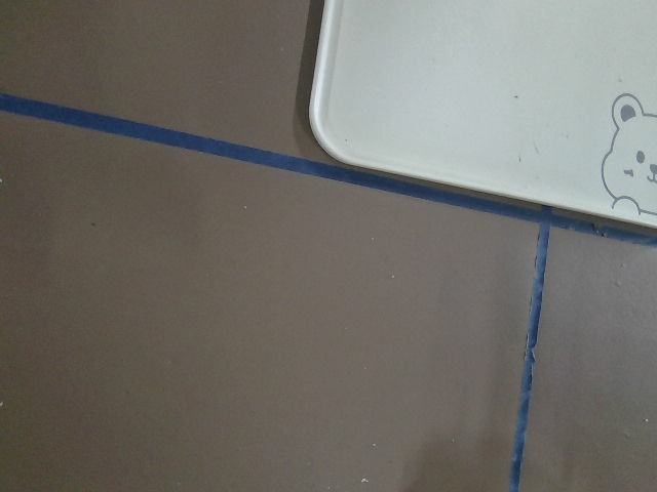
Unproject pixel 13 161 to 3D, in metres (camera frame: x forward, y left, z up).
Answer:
(0.262, 0.174, 0.048)

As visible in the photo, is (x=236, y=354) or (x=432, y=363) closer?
(x=236, y=354)

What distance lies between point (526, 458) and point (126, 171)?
1.130ft

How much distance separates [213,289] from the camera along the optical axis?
29.2cm

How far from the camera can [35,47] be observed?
0.875ft

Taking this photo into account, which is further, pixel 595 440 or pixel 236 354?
pixel 595 440

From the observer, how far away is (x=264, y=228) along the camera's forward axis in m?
0.303

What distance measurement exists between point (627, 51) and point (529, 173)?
0.487ft

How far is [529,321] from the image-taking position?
36.2cm

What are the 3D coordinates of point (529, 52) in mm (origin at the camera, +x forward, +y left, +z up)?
(365, -153, 150)

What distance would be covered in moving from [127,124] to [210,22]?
0.272ft

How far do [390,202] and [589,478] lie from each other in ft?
0.898

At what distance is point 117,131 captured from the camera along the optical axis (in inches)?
10.93

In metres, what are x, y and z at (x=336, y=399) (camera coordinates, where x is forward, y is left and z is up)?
(0.315, -0.005, -0.099)

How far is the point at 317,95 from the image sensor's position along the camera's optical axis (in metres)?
0.310

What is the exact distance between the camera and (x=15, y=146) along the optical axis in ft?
0.861

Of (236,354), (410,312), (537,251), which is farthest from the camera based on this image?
(537,251)

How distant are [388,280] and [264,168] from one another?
11.2 cm

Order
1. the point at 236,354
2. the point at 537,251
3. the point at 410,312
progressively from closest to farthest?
1. the point at 236,354
2. the point at 410,312
3. the point at 537,251

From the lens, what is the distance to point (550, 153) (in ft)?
1.210

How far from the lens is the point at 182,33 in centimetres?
29.0

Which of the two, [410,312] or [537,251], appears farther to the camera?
[537,251]

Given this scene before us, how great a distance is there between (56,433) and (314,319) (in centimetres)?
16.0
